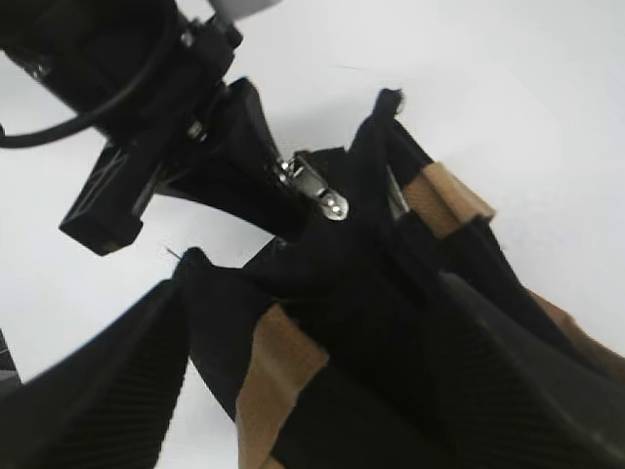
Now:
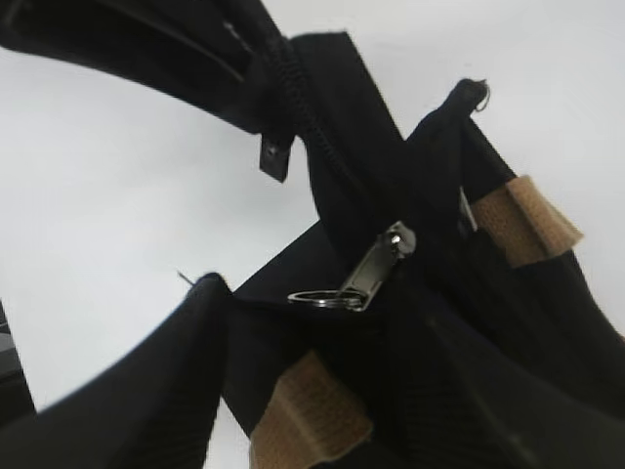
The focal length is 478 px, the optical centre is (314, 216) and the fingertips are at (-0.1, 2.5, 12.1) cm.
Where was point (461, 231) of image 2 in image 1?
[393, 210]
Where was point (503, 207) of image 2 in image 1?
[423, 189]
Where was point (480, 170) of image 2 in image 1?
[404, 160]
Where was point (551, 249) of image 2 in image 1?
[460, 217]
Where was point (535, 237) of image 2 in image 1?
[448, 210]
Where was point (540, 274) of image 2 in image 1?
[456, 239]
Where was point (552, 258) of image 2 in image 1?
[463, 226]
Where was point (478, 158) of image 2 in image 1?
[402, 150]
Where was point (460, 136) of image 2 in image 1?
[384, 133]
